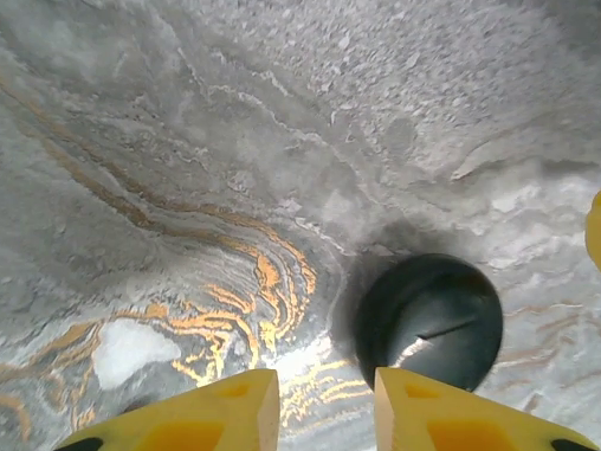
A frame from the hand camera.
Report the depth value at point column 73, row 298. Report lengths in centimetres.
11.8 centimetres.
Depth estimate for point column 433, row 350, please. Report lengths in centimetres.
13.2 centimetres.
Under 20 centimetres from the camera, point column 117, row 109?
Yes.
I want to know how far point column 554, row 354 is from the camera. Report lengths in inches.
7.1 inches.
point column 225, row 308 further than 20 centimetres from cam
No.
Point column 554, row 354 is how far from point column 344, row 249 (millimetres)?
105 millimetres.
